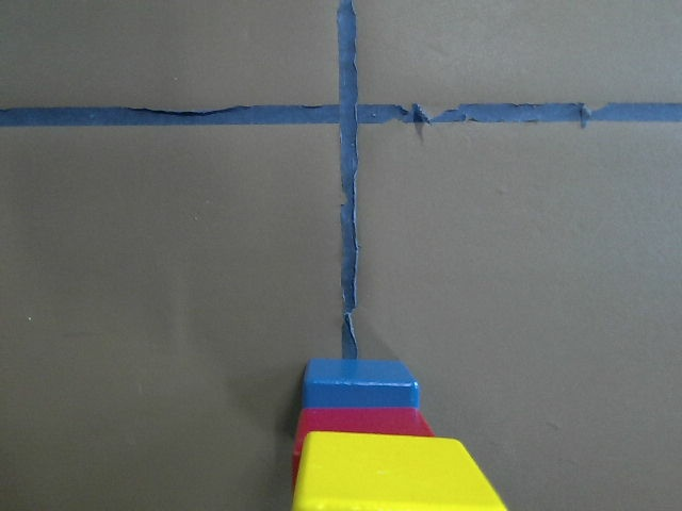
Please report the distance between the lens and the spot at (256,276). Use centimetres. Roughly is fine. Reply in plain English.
Around 26 centimetres.
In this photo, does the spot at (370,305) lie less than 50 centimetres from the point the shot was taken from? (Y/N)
Y
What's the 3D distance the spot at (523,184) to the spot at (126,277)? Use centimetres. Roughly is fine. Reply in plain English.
22 centimetres
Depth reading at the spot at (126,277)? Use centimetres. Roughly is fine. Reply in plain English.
I'd estimate 26 centimetres.
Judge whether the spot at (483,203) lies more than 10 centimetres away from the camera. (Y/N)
Y
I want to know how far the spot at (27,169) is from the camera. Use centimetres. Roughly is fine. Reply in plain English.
26 centimetres.
